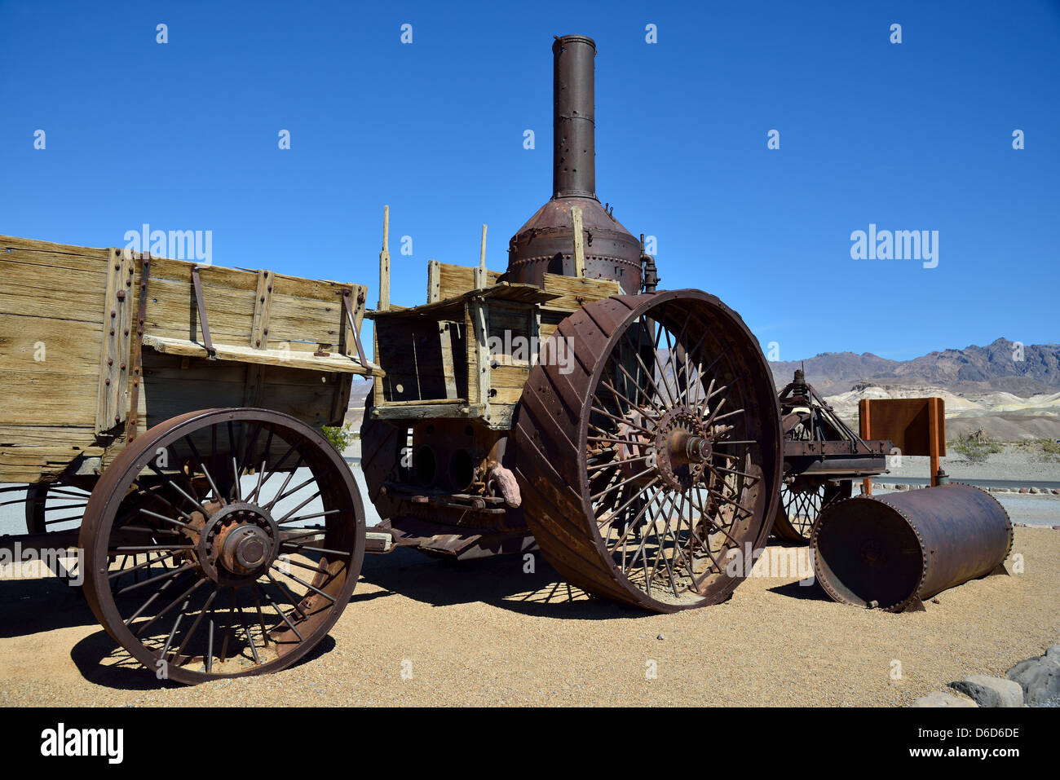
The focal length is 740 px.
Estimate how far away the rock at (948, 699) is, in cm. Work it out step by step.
Edge pixels: (911, 705), (977, 705)
Actual size ≈ 37.5 cm
Apparent size = 977 − 911 = 66 px
Depth = focal length × actual size ÷ apparent size = 740 × 37.5 ÷ 66 = 420.5 cm
